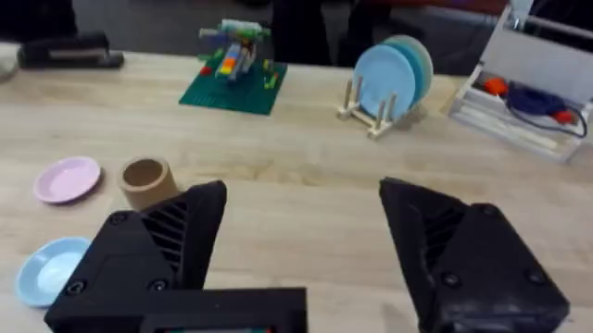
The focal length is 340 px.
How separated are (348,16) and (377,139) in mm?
1102

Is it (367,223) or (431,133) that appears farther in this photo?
(431,133)

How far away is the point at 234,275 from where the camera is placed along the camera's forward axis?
1.240 ft

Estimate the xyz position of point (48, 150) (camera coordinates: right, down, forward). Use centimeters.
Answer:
(-36.9, -1.7, 49.5)

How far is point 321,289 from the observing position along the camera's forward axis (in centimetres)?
37.0

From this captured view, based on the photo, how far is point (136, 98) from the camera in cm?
58.9

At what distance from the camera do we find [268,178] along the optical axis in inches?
18.65

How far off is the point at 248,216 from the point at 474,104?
0.430m

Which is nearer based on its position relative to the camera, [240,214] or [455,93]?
[240,214]

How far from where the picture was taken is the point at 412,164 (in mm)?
505

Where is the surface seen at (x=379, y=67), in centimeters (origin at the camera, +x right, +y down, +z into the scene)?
(12.2, -14.8, 52.6)

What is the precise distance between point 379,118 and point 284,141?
0.499 feet

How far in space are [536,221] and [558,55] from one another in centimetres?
29.1

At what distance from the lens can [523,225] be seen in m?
0.438

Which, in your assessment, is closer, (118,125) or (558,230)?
(558,230)

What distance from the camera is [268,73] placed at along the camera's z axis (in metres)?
0.652

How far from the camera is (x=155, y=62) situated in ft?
2.199

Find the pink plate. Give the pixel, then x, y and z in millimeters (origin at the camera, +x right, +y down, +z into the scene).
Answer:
[68,178], at (-312, 23, 454)
